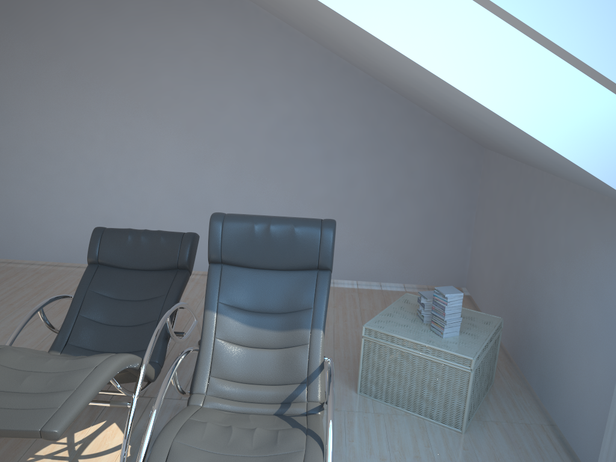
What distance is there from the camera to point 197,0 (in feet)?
16.4

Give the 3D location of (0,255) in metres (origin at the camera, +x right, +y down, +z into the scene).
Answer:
(-3.31, 0.27, 5.74)

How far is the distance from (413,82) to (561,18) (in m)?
2.32

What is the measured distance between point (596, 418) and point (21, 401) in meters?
2.83

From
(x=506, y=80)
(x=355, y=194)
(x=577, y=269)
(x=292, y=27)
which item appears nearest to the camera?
(x=506, y=80)

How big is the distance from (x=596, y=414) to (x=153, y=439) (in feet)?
8.06

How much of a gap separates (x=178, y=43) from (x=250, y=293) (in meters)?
3.11

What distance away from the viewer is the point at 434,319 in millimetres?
3439

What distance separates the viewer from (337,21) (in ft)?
8.40

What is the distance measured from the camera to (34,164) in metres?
5.46

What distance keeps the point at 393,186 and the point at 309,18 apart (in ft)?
8.02

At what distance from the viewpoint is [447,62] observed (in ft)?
7.54

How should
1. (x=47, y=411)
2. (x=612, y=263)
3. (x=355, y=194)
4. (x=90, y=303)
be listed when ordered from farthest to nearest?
1. (x=355, y=194)
2. (x=90, y=303)
3. (x=612, y=263)
4. (x=47, y=411)

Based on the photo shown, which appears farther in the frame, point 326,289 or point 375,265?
point 375,265

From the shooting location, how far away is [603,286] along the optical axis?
2.88 m

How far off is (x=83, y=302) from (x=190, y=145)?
2.31 meters

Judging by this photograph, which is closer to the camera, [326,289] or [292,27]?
[326,289]

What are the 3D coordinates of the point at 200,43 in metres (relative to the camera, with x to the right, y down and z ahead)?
(-1.03, -1.79, 5.08)

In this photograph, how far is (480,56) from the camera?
2288 mm

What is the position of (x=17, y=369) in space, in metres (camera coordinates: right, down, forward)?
(-1.33, 0.64, 2.45)

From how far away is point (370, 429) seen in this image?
325cm

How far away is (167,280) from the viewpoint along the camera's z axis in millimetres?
3623

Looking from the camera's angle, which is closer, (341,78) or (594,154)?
(594,154)
